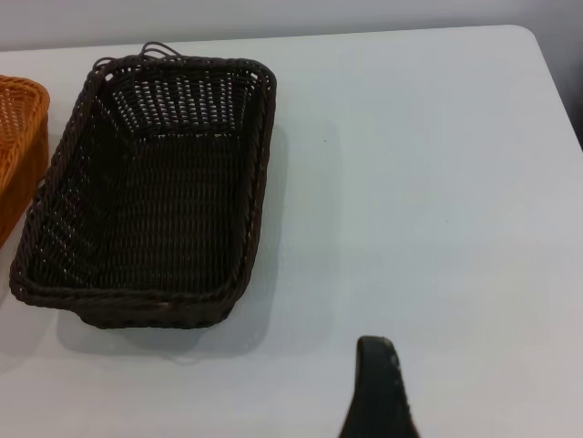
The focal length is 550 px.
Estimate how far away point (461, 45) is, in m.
0.714
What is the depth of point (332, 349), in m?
0.506
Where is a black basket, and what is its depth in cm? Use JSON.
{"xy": [150, 191], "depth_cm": 61.1}
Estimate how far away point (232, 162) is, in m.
0.628
